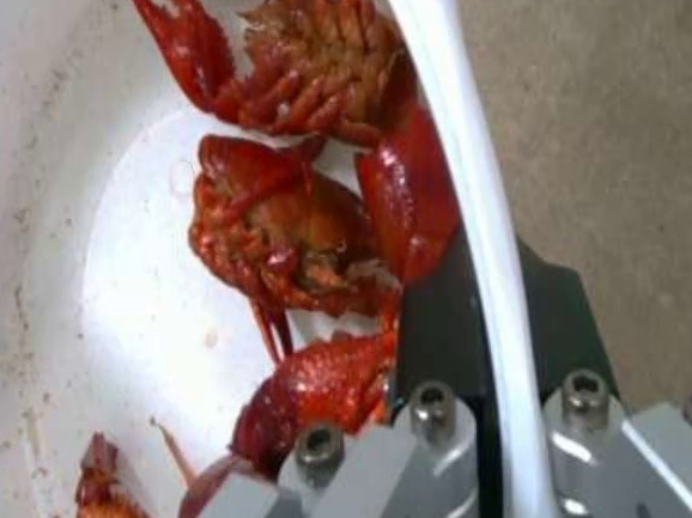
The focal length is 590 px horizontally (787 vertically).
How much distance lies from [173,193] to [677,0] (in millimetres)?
634

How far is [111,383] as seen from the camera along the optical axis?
21.4 cm

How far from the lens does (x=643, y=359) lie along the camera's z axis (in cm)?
65.5

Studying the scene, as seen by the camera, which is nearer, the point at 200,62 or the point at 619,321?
the point at 200,62

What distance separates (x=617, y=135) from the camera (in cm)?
66.2

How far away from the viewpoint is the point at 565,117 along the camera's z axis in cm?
70.0

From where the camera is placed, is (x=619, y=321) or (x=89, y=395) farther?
(x=619, y=321)

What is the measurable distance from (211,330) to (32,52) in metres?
0.089

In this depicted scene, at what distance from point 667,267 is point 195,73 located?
2.006 ft

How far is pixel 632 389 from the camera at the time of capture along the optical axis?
668 mm

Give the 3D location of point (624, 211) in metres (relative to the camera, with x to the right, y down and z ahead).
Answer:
(0.332, -0.042, 0.659)

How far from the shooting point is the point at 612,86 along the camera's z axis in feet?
2.178

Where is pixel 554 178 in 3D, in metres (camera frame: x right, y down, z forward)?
(0.265, -0.075, 0.712)

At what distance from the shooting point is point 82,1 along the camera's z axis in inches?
7.76

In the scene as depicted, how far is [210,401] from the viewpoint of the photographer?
0.658 ft

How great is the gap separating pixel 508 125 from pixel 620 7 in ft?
0.577

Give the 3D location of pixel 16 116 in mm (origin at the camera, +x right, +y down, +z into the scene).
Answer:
(-108, -36, 209)

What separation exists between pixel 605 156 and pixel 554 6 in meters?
0.159

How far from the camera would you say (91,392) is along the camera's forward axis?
8.51 inches

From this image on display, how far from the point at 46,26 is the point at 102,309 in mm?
72

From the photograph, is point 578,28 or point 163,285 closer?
point 163,285
